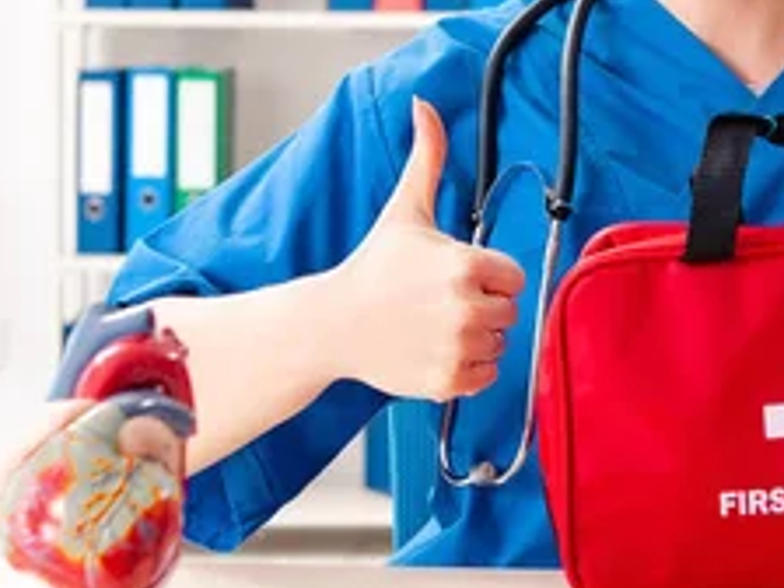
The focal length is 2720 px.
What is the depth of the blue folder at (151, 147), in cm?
439.8
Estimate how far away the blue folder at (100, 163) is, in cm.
439.8
